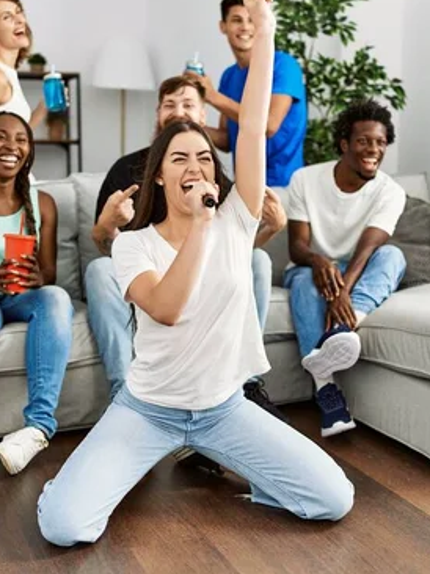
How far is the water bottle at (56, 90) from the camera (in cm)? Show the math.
Edge pixels: (51, 66), (55, 113)
Real span: about 16.6 cm
Span in pixels = sqrt((55 - 51)^2 + (113 - 66)^2) = 47 px
Focal length: about 880 px
Depth = focal length * real span / span in pixels = 880 * 16.6 / 47 = 310.8 cm
